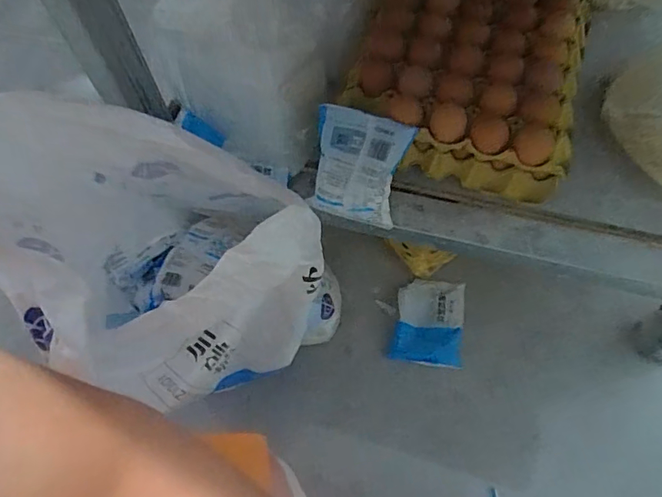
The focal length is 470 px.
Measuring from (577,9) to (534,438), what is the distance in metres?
0.614

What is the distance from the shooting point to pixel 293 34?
0.496 meters

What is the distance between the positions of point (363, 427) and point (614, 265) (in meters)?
0.426

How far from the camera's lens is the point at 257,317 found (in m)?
0.455

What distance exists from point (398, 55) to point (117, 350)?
0.475 meters

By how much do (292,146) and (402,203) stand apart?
0.529 feet

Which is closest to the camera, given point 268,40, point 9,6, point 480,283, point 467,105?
point 268,40

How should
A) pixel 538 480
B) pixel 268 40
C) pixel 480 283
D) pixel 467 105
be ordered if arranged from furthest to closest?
pixel 480 283 > pixel 538 480 > pixel 467 105 > pixel 268 40

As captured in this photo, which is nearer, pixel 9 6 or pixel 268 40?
pixel 268 40

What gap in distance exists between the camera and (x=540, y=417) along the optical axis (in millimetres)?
715

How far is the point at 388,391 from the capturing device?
0.747 metres

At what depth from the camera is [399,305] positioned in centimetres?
78.3

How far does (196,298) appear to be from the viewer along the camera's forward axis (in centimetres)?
35.9

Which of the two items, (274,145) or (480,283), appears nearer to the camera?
(274,145)

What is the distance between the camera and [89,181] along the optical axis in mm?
541

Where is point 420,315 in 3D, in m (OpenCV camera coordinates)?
(0.147, 0.108, 0.767)

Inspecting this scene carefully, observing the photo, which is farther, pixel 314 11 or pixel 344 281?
pixel 344 281

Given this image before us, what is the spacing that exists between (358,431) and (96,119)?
0.574m

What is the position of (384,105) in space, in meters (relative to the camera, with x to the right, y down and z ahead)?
(0.063, -0.171, 0.561)

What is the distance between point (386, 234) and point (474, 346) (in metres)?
0.266

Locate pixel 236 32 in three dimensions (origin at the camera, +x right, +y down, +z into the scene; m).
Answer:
(-0.100, -0.229, 0.504)

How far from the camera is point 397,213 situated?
620mm

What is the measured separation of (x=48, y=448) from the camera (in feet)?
0.821
